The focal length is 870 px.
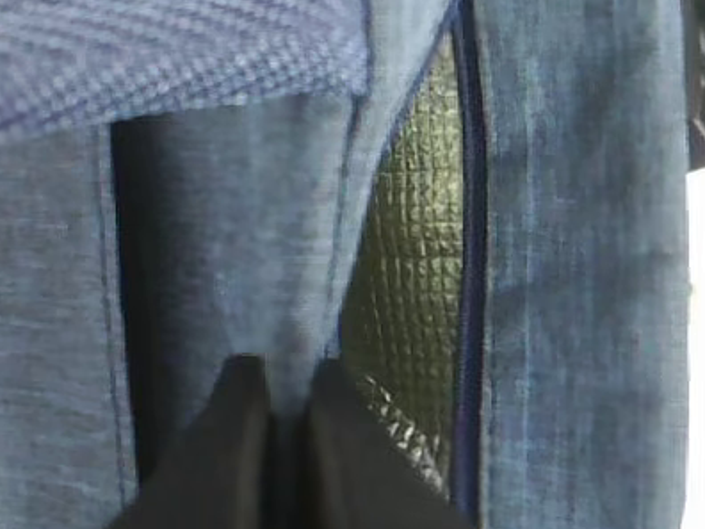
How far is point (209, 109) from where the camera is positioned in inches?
4.54

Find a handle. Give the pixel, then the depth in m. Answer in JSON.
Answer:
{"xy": [41, 32], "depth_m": 0.104}

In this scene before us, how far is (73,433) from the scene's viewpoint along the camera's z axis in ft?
0.42

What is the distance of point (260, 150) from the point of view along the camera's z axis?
0.375 feet

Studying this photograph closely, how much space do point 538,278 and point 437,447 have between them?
3.2 centimetres

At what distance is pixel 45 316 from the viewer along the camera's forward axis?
5.04 inches

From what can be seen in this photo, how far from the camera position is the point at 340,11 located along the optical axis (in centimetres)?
11.2

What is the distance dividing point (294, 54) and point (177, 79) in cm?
1.5

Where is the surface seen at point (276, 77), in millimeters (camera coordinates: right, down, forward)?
(-10, -24, 111)

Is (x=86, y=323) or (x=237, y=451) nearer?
(x=237, y=451)

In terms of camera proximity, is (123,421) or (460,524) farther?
(123,421)

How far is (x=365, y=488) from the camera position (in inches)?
3.45

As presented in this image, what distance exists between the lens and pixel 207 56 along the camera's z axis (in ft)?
0.36

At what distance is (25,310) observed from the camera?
0.423ft

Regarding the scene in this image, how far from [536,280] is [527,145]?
0.02m

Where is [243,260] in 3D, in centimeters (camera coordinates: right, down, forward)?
(-1.5, 0.0, 11.7)
